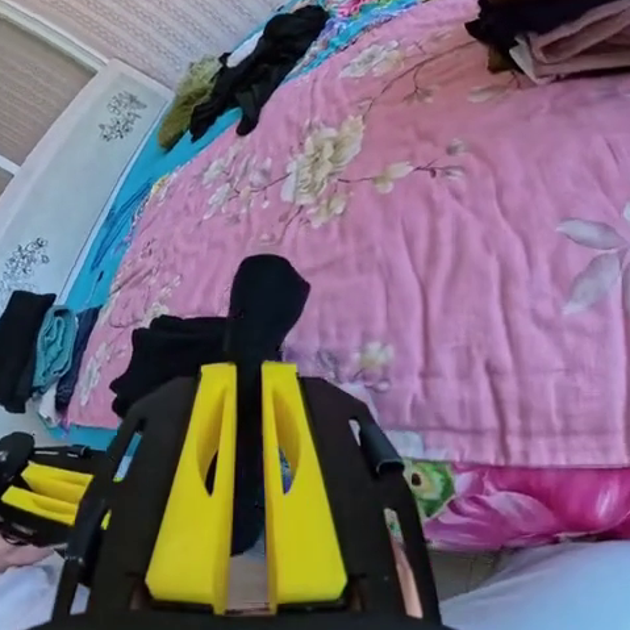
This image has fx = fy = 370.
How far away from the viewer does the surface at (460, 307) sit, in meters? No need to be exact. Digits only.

0.30

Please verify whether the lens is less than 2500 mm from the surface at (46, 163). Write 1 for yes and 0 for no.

1

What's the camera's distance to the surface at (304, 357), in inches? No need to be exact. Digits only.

15

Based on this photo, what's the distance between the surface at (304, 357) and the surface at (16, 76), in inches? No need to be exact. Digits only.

104

